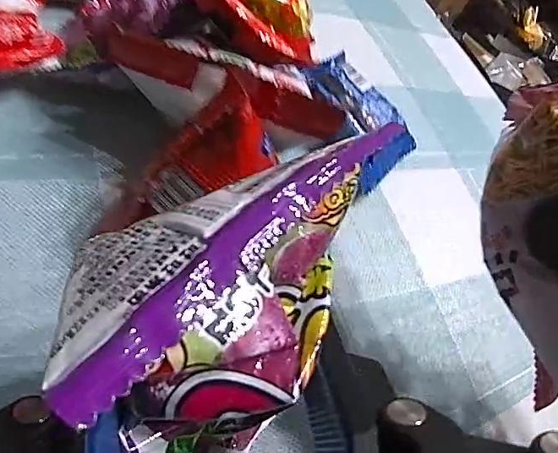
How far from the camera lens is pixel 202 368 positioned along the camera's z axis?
8.5cm

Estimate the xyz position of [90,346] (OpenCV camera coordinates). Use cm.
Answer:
(-2.9, 1.9, 7.7)

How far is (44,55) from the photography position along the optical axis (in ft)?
0.732

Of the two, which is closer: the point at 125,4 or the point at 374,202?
the point at 125,4

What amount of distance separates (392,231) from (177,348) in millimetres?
203

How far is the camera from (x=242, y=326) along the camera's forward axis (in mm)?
89

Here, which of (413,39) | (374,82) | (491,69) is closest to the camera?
(374,82)

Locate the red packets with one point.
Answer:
(273,12)

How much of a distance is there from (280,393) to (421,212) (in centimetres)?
22.0

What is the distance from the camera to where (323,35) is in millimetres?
366

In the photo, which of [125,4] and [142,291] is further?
[125,4]

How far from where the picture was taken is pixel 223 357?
0.087 metres

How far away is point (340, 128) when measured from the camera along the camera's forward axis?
211 millimetres

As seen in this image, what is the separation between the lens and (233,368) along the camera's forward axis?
8.7 centimetres

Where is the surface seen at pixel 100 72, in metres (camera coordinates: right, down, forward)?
(-0.089, -0.077, 0.243)

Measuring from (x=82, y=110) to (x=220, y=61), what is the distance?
0.270 feet

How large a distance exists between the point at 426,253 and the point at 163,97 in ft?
0.514

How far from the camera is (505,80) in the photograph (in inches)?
51.33
